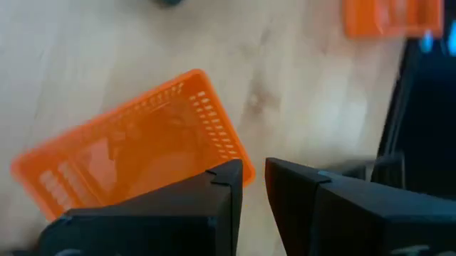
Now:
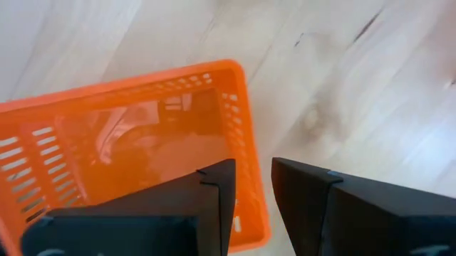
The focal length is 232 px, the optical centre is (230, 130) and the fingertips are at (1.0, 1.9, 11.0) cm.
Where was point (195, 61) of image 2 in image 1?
[168, 78]
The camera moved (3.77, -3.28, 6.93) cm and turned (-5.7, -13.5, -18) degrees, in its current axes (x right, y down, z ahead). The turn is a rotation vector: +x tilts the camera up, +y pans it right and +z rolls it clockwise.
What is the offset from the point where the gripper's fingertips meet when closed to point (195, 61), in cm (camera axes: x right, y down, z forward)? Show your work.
Match in image 1: (168, 78)
Lens distortion: small
Corrected for the turn = (168, 78) rotated by (5.7, 13.5, 18) degrees = (245, 47)
Shift in x = 245 - 195 = 50 px
Pixels from centre = 245 - 230 = 15 px
Depth = (focal length * move right - pixels from centre * move ahead) / shift = (232 * 3.77 - 15 * 6.93) / 50 = (874.64 - 103.95) / 50 = 770.69 / 50 = 15.4 cm
Right of the camera = (x - centre x) * depth / focal length = (195 - 230) * 15.4 / 232 = -2.3 cm
Down from the camera = (y - centre y) * depth / focal length = (61 - 130) * 15.4 / 232 = -4.6 cm
Offset = (right, down, depth) - fingertips = (-2.3, -4.6, 15.4) - (1.0, 1.9, 11.0) = (-3.3, -6.5, 4.4) cm
Between the fingers? no
